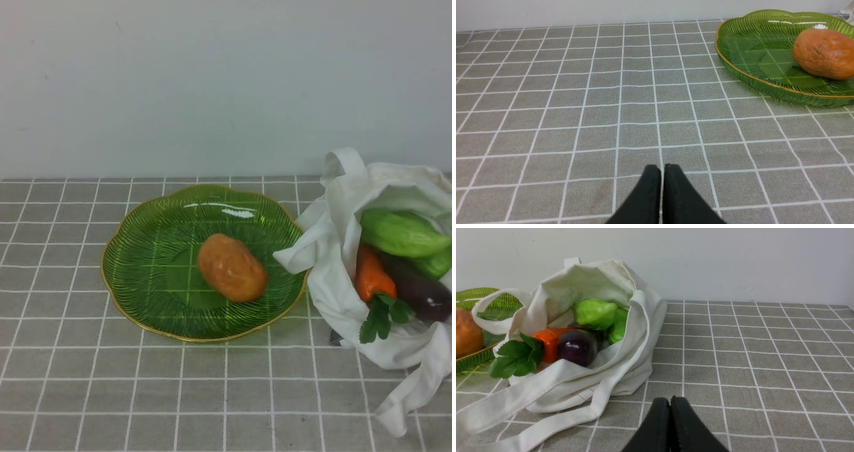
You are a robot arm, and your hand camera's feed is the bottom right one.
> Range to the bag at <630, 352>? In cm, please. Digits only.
34
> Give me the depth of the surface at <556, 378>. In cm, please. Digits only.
28
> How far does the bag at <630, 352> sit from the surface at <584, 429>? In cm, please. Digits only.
10
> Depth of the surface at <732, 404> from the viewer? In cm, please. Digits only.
35
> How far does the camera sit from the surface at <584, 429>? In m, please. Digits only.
0.32
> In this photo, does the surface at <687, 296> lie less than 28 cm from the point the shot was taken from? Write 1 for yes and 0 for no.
0
